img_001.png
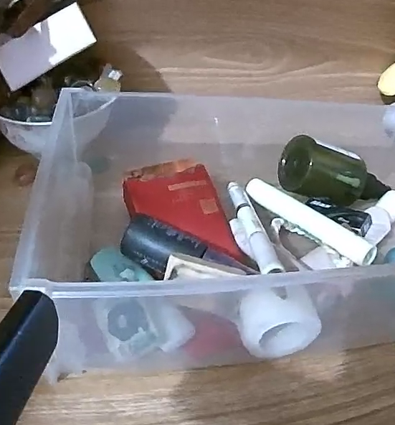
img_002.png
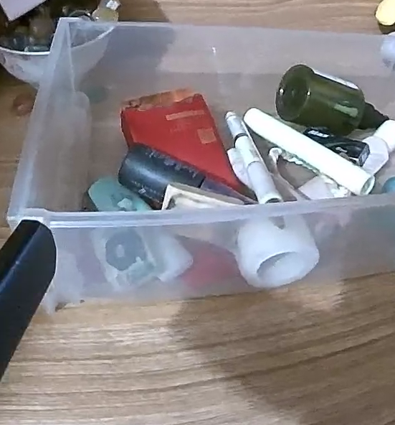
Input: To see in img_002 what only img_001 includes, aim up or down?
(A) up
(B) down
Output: (A) up
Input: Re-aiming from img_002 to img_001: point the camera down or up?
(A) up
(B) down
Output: (A) up
